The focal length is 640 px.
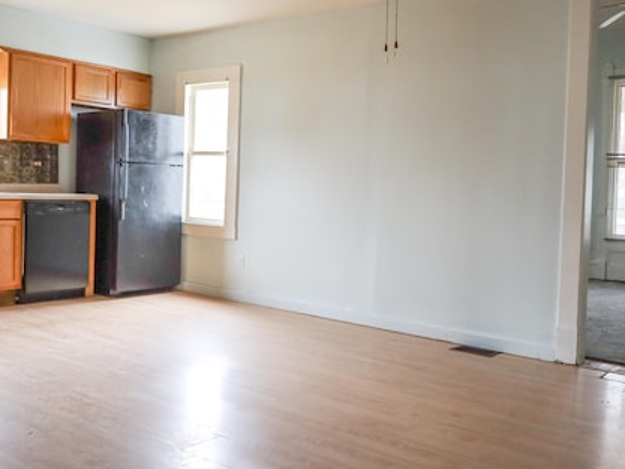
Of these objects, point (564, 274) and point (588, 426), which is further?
point (564, 274)

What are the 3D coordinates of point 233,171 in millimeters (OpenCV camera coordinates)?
(-731, -581, 5900)

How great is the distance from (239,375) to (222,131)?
3162 mm

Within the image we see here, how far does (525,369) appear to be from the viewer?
154 inches

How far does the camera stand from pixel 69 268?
18.5 ft

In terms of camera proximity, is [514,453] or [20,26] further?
[20,26]

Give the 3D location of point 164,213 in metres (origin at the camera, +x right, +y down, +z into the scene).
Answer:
(-1.40, -0.20, 6.07)

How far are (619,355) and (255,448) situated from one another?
108 inches

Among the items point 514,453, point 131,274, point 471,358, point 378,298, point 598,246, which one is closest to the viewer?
point 514,453

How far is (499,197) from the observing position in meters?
4.35

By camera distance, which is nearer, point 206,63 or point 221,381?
point 221,381

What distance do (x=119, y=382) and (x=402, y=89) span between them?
9.45 ft

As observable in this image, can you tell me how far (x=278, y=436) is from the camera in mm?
2728

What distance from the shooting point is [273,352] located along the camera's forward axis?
410cm

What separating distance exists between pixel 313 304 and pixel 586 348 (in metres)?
2.10

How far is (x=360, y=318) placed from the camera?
507cm

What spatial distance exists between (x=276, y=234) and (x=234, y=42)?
1827mm

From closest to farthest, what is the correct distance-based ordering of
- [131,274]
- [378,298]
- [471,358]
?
[471,358], [378,298], [131,274]

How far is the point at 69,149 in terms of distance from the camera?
240 inches

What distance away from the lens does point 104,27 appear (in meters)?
6.05

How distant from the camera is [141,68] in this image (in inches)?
255

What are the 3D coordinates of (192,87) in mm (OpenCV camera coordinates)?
(-1175, -1441, 6251)

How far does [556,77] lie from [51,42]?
4283 mm
